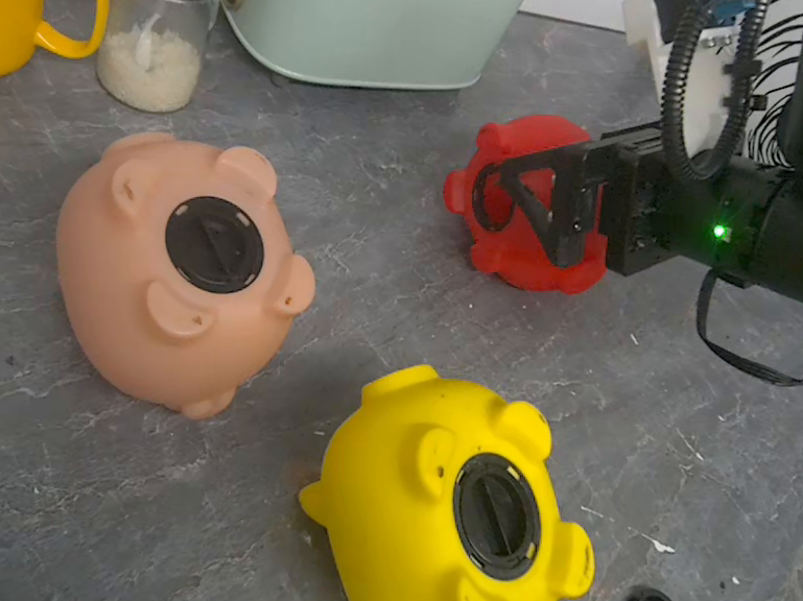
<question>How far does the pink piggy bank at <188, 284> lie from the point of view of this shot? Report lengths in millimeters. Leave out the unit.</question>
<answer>288</answer>
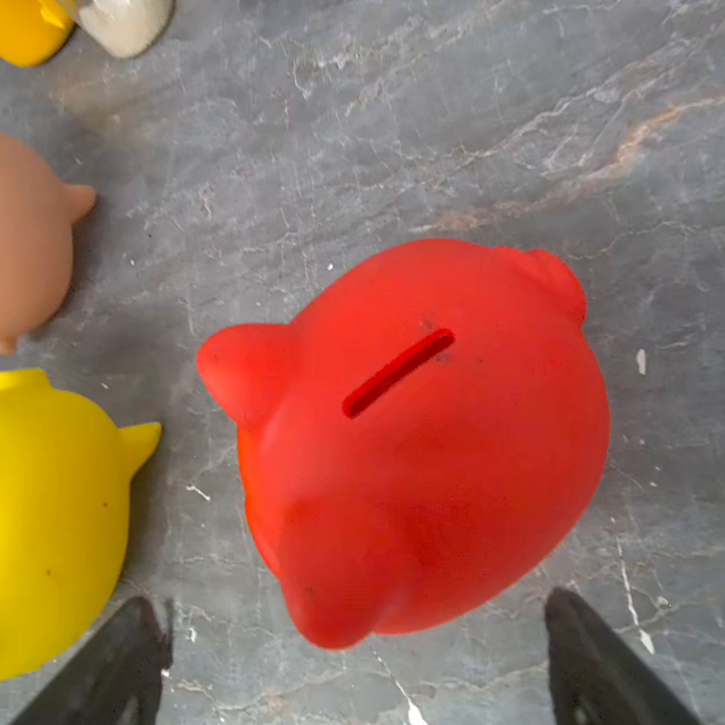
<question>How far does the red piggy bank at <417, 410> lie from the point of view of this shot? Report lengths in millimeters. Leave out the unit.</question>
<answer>129</answer>
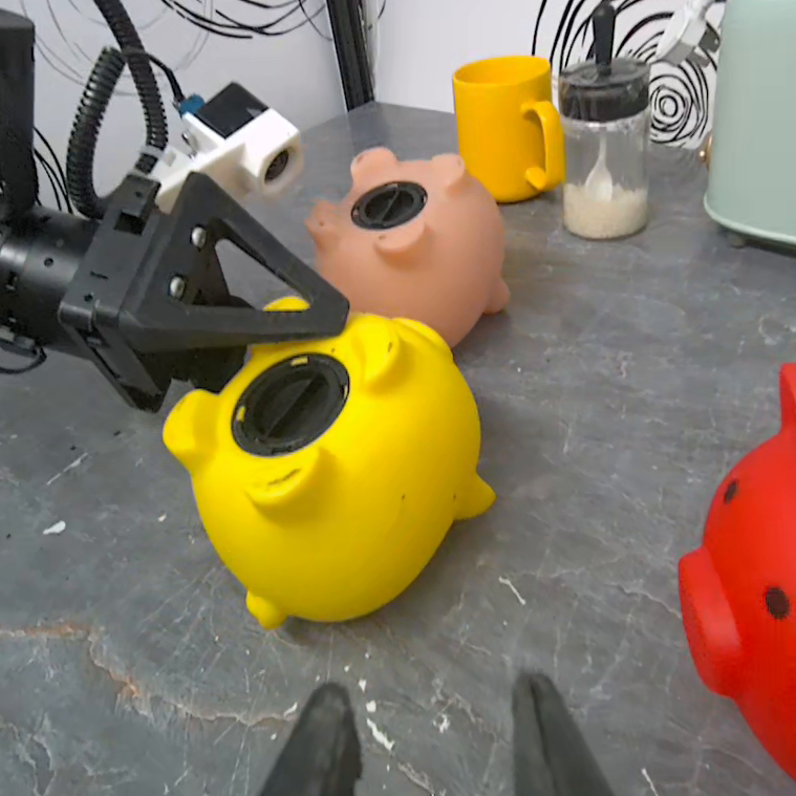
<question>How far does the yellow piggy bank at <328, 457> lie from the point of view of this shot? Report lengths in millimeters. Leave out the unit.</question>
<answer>233</answer>
